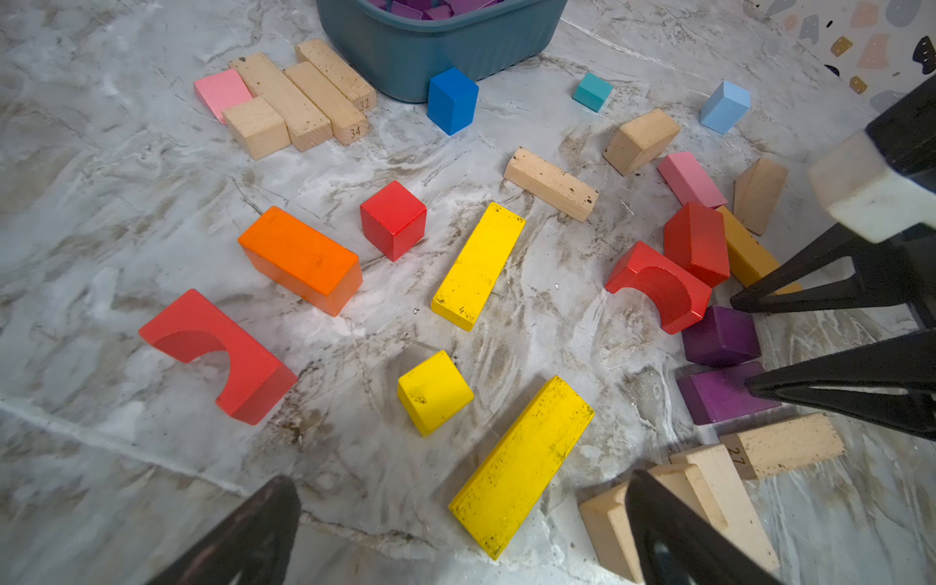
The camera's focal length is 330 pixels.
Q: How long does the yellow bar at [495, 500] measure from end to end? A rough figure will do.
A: close to 86 millimetres
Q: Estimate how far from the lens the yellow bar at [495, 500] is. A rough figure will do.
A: About 156 millimetres.
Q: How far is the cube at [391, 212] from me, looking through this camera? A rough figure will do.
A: 195 millimetres or so.
